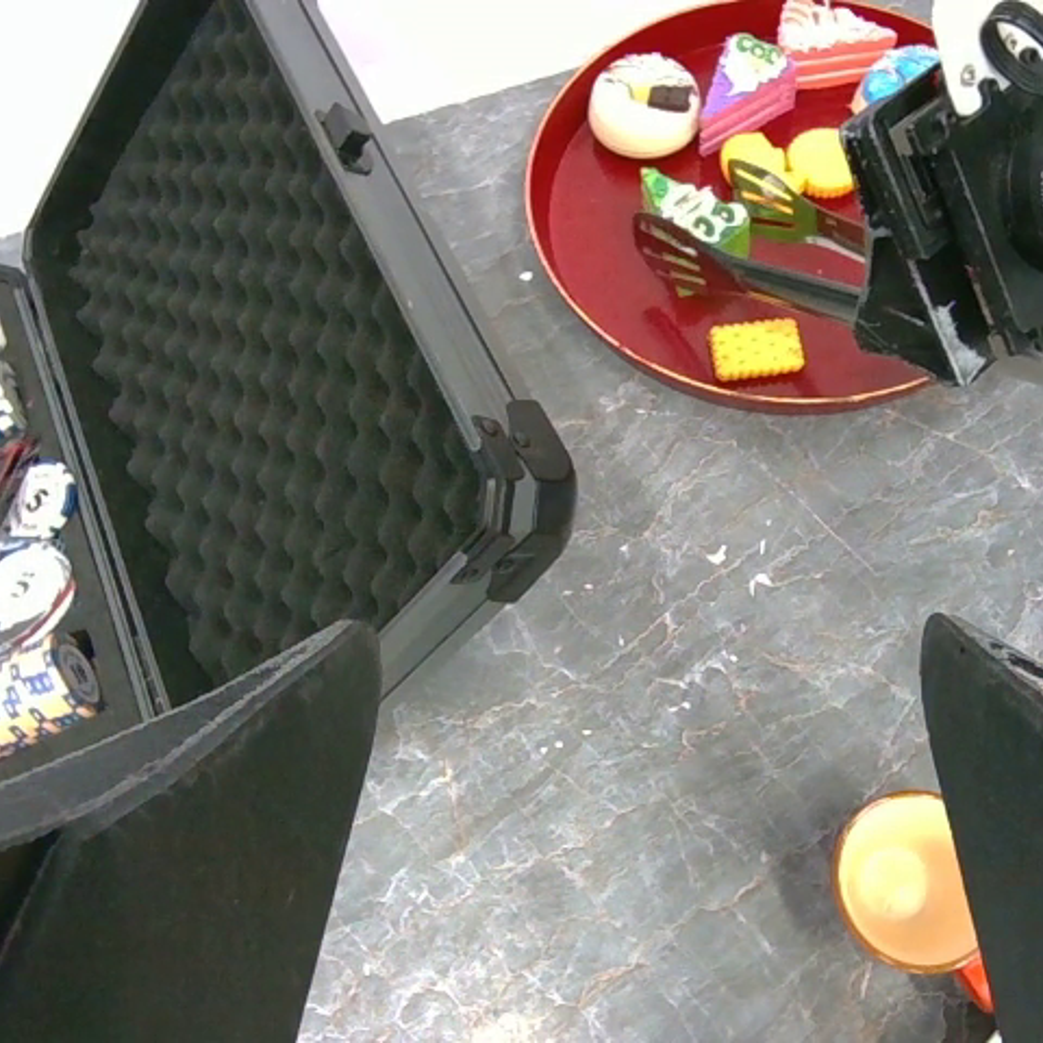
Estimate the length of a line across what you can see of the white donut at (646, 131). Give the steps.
Physical size ≈ 6.5 cm
Opposite edges: (589, 106), (700, 106)
Apparent size = 700 − 589 = 111 px
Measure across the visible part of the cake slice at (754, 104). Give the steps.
Physical size ≈ 4.8 cm
Opposite edges: (708, 89), (783, 114)
Apparent size = √((783 − 708)² + (114 − 89)²) = 79 px
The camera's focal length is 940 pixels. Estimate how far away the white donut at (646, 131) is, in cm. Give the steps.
Depth = focal length × physical size ÷ apparent size = 940 × 6.5 ÷ 111 = 55.0 cm
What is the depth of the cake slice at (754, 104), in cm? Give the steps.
Depth = focal length × physical size ÷ apparent size = 940 × 4.8 ÷ 79 = 57.1 cm
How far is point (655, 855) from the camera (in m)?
0.407
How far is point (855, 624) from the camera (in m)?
0.448
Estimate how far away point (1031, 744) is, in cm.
10.4
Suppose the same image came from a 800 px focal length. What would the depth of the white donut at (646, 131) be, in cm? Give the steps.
Depth = focal length × physical size ÷ apparent size = 800 × 6.5 ÷ 111 = 46.8 cm
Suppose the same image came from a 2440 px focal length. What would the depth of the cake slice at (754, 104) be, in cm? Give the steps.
Depth = focal length × physical size ÷ apparent size = 2440 × 4.8 ÷ 79 = 148.3 cm
